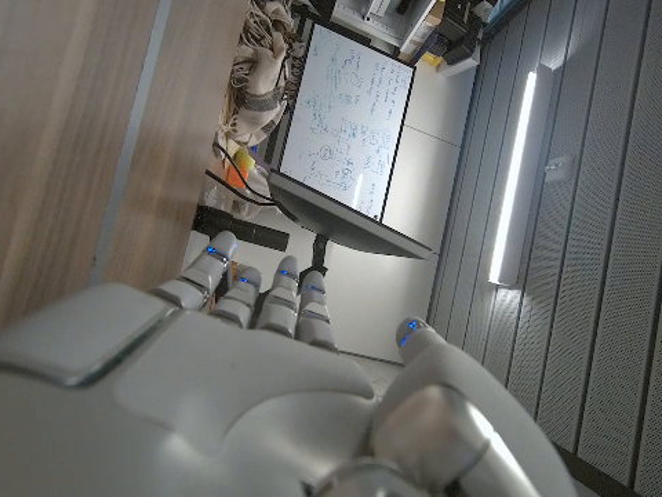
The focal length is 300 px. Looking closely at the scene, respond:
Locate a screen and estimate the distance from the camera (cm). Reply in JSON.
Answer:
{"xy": [339, 118], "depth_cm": 209.8}

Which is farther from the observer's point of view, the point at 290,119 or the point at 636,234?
the point at 290,119

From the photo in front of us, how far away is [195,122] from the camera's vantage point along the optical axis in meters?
0.383

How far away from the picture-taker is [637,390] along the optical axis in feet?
3.718

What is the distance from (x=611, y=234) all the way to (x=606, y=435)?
30.56 inches

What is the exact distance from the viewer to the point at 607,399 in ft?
4.002

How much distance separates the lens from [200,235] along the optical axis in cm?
55.3

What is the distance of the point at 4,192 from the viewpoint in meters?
0.140

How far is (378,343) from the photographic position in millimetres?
2511

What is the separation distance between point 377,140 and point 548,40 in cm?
117.4

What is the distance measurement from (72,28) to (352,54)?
7.470 feet

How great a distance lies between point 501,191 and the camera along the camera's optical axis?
205.8cm

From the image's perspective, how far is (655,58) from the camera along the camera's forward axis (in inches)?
52.09

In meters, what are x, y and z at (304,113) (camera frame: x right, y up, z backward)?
(-0.179, 0.828, -2.059)

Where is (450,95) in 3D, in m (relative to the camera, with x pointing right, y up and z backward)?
(1.018, 1.198, -2.624)

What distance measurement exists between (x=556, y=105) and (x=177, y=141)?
2.150 meters

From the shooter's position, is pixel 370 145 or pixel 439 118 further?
pixel 439 118

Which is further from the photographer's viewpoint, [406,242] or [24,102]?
[406,242]
